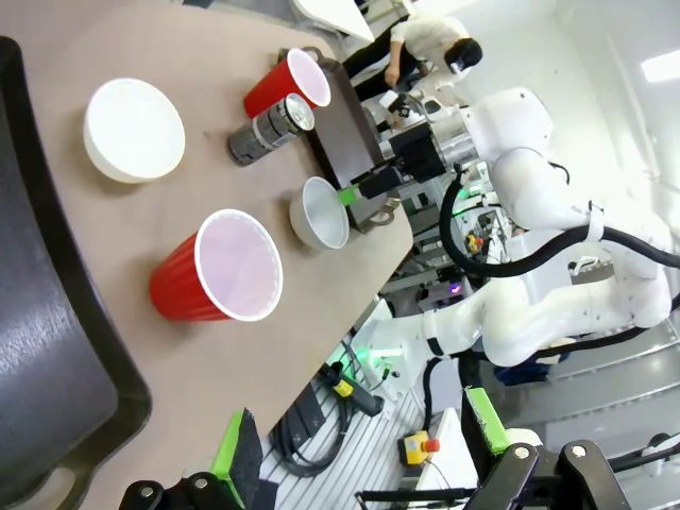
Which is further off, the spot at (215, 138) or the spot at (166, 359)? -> The spot at (215, 138)
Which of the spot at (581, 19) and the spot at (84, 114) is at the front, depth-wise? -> The spot at (84, 114)
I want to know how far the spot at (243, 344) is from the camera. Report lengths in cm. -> 46.4 cm
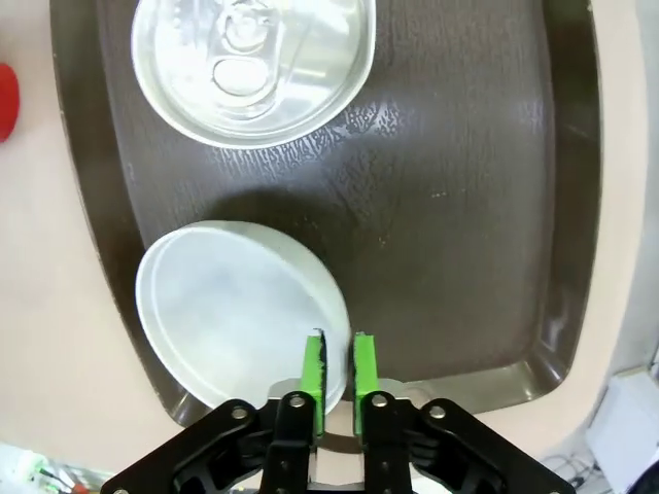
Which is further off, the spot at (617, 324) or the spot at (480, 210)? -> The spot at (617, 324)
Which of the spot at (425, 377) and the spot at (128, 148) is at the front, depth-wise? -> The spot at (128, 148)
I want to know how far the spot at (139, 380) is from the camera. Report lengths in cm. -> 25.8 cm
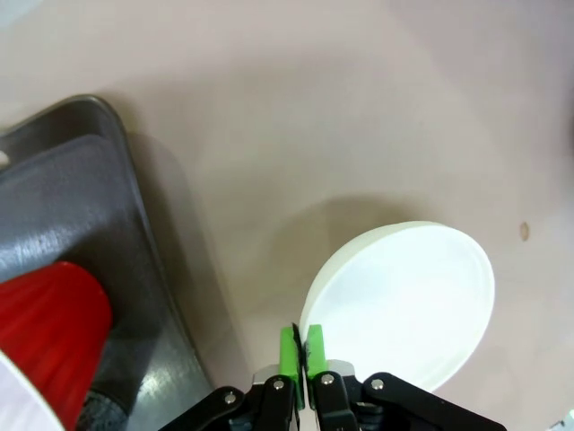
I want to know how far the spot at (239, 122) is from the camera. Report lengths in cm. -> 16.3 cm
